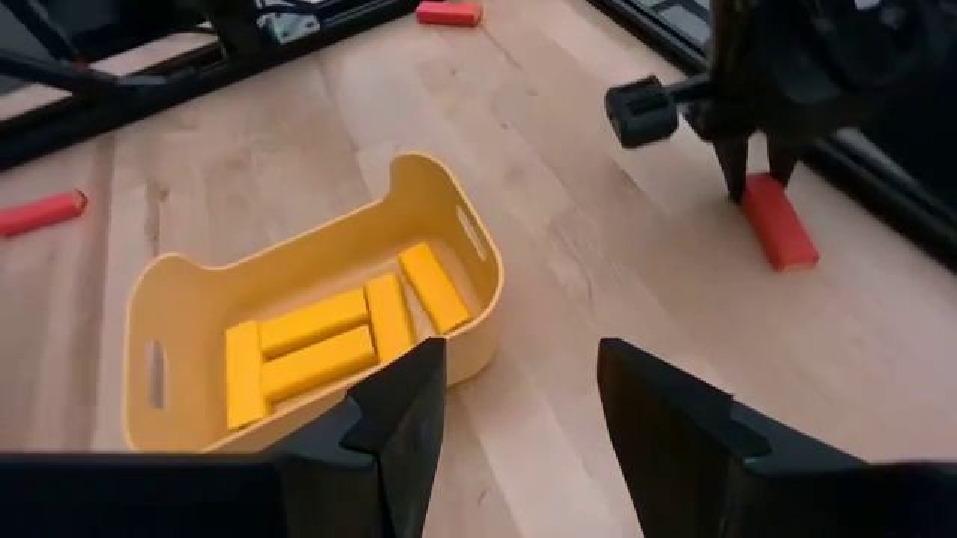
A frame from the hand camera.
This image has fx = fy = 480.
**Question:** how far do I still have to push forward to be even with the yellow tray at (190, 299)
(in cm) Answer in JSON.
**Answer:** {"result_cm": 18.4}

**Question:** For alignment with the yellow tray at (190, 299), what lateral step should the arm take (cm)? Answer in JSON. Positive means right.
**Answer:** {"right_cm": -19.6}

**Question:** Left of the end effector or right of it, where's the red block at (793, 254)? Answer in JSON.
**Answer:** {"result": "right"}

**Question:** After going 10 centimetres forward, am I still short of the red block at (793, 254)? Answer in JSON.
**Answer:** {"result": true}

